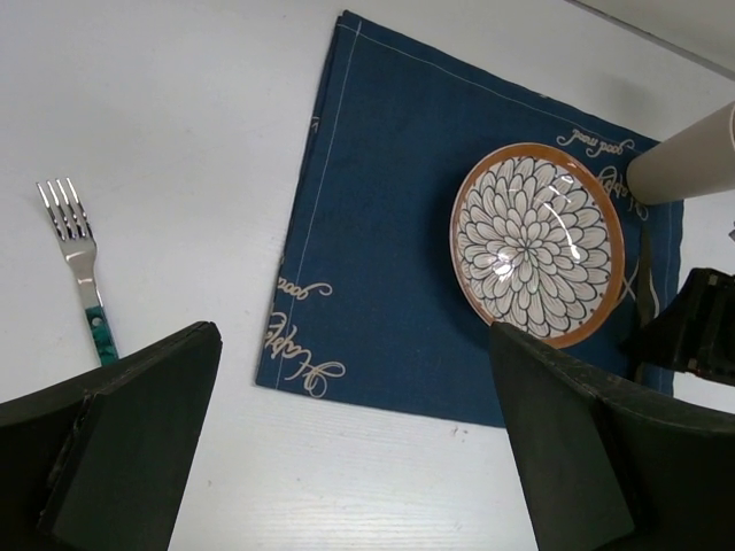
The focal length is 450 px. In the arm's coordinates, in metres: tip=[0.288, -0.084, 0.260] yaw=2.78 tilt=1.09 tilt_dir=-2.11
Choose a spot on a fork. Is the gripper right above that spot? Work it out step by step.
Fork: at (67, 215)
Spot straight below the gripper: (274, 348)
Error right in the image: about -0.161 m
Error up in the image: about 0.101 m
Image right, in the arm's axes = (cos(yaw), sin(yaw)) = (cos(2.78), sin(2.78)) = (-0.935, 0.354)
Image up, in the arm's axes = (-sin(yaw), cos(yaw)) = (-0.354, -0.935)
Move = error right * image right + error up * image up = -0.161 * (-0.935, 0.354) + 0.101 * (-0.354, -0.935) = (0.115, -0.151) m
Goal = tip + move = (0.288, -0.084) + (0.115, -0.151) = (0.403, -0.235) m
Distance to move = sqrt(0.115^2 + (-0.151)^2) = 0.190 m
Lined up (within 0.02 m)? 0.190 >= 0.02, so no
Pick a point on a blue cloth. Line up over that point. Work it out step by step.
Blue cloth: at (373, 327)
Spot straight below the gripper: (274, 348)
Error right in the image: about 0.089 m
Error up in the image: about 0.019 m
Image right, in the arm's axes = (cos(yaw), sin(yaw)) = (cos(2.78), sin(2.78)) = (-0.935, 0.354)
Image up, in the arm's axes = (-sin(yaw), cos(yaw)) = (-0.354, -0.935)
Move = error right * image right + error up * image up = 0.089 * (-0.935, 0.354) + 0.019 * (-0.354, -0.935) = (-0.090, 0.014) m
Goal = tip + move = (0.288, -0.084) + (-0.090, 0.014) = (0.198, -0.070) m
Distance to move = sqrt((-0.090)^2 + 0.014^2) = 0.091 m
Already lined up (within 0.02 m)? 0.091 >= 0.02, so no
